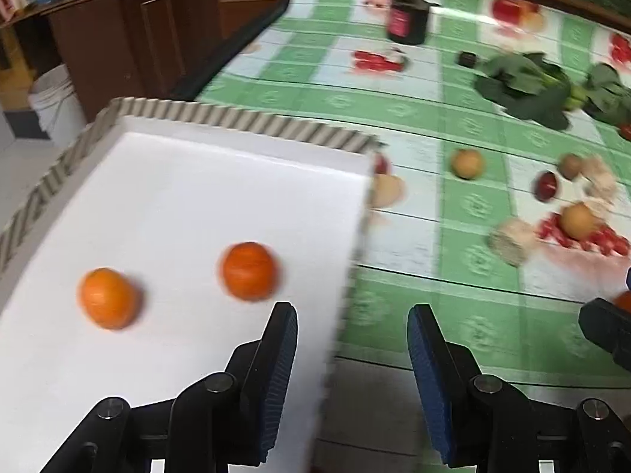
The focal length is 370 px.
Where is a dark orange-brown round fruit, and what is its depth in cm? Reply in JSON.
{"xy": [250, 269], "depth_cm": 18.7}
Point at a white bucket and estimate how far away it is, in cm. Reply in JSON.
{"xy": [53, 99], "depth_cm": 121.8}
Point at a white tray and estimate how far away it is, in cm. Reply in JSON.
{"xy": [160, 185], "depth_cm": 24.7}
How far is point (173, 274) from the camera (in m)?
0.21
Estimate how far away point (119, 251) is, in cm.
20.9
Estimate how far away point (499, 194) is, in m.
0.27
